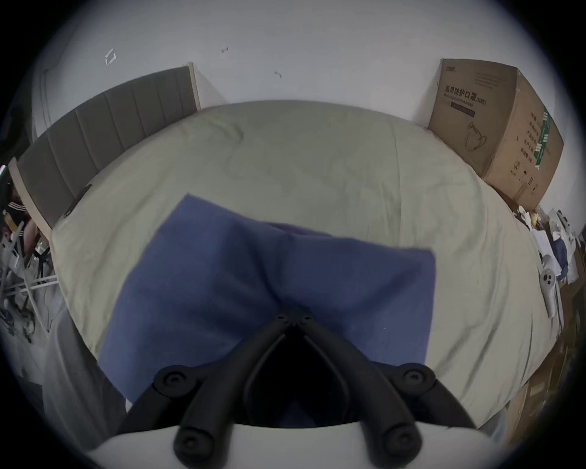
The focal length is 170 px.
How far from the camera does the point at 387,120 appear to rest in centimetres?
57.6

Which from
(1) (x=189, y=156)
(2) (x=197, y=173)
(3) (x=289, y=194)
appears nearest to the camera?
(3) (x=289, y=194)

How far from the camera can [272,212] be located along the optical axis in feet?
0.60

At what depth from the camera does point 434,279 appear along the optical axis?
126 millimetres

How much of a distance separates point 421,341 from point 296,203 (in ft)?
0.60

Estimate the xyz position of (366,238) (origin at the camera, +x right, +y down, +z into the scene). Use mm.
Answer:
(72, 4, 161)

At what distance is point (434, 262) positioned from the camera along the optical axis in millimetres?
137

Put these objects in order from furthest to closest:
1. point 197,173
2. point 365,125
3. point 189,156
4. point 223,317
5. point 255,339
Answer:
point 365,125 → point 189,156 → point 197,173 → point 223,317 → point 255,339

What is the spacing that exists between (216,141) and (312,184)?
27.4 centimetres

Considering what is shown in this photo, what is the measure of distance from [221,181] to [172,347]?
20.6cm

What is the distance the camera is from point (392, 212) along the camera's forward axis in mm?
186

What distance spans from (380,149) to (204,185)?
348mm

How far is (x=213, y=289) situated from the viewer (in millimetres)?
112

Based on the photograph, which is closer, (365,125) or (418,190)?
(418,190)

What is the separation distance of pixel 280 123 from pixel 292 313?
0.47 metres

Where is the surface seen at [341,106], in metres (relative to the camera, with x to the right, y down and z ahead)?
(0.242, -0.634, 0.684)

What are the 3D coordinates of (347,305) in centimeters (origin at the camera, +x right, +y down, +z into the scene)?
(3.6, 4.6, 10.5)

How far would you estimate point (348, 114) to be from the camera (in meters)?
0.54

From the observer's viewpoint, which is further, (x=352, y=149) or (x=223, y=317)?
(x=352, y=149)

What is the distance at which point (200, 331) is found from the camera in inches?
3.79

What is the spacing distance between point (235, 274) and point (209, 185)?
15.5cm

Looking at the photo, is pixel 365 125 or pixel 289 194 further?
pixel 365 125

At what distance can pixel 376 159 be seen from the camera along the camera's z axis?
0.911 feet
